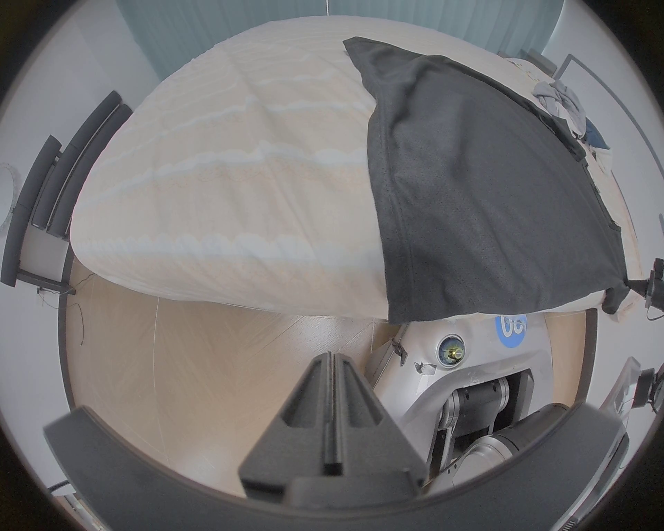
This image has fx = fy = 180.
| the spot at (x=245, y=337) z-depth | 48.7 cm. |
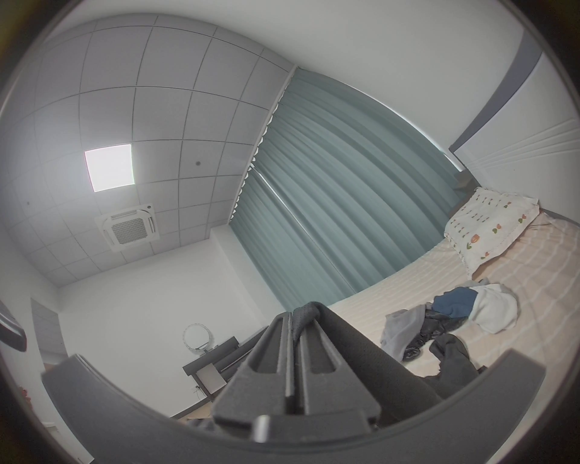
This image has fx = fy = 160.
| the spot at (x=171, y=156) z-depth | 158.4 cm. |
